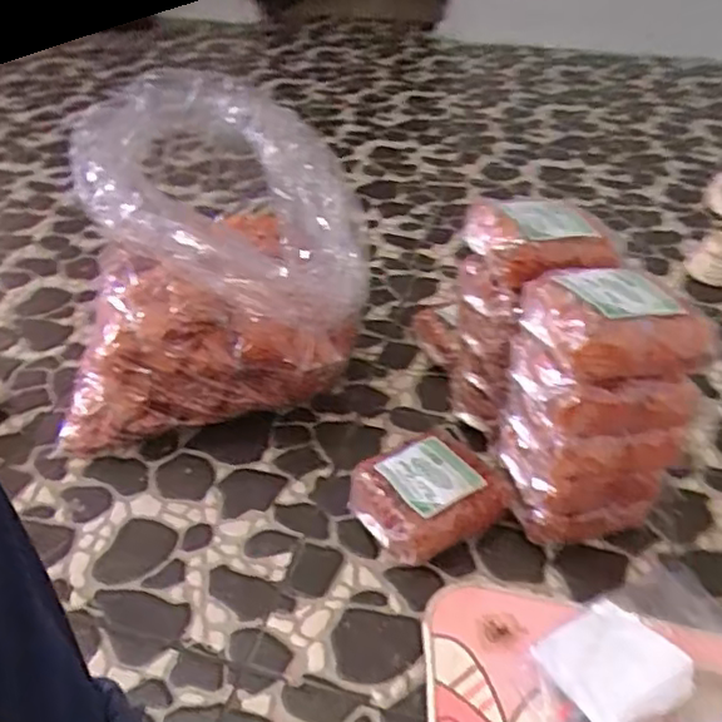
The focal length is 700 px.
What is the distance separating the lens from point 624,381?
0.64m

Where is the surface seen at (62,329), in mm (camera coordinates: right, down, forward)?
(-422, -45, 995)

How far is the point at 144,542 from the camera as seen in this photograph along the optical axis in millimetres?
761

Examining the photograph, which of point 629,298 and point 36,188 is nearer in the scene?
point 629,298

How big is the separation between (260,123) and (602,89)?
100.5 cm

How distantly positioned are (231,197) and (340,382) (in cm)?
53.2

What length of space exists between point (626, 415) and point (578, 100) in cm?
110.6

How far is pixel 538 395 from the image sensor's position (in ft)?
2.20

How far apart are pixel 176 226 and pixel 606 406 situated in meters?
0.47

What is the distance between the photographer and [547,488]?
717mm

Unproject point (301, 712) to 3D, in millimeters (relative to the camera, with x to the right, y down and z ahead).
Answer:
(-53, 316, 632)

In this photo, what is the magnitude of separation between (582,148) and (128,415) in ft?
3.44

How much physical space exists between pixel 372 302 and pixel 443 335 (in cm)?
15.0

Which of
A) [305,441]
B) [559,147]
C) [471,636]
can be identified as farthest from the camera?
[559,147]

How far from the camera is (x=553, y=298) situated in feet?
2.17

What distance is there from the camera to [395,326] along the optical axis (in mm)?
1034

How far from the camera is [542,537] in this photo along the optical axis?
756mm

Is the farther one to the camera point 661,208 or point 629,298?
point 661,208

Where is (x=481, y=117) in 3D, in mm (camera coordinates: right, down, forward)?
(254, -512, 1480)

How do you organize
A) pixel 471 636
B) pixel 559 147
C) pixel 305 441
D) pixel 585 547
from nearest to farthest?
1. pixel 471 636
2. pixel 585 547
3. pixel 305 441
4. pixel 559 147

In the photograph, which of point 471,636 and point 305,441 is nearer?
point 471,636

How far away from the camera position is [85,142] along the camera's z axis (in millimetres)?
760

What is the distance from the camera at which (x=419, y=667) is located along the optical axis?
658 millimetres
